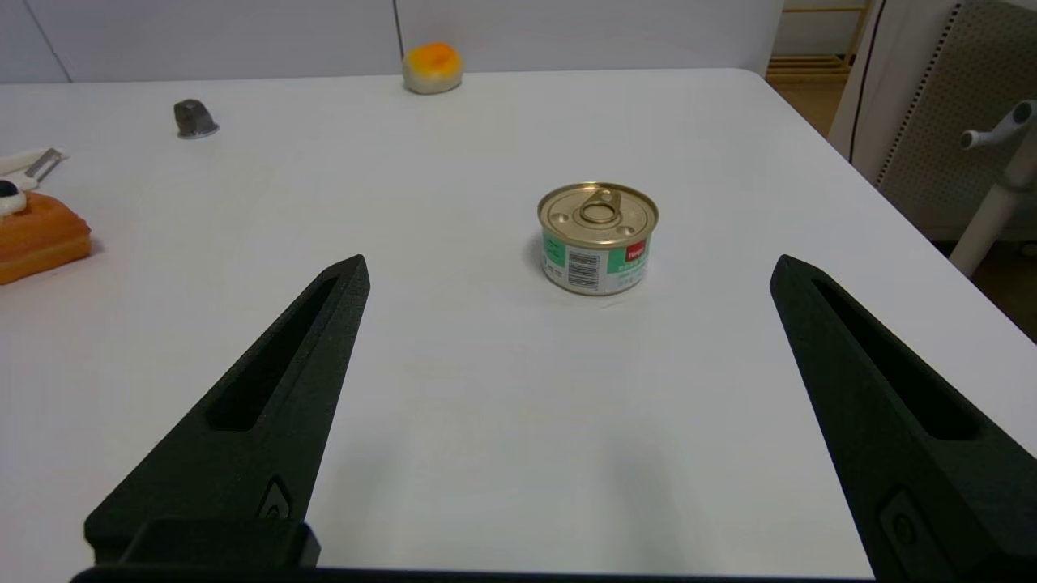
Seen from the camera, the sealed tin can lies at a depth of 12 inches.
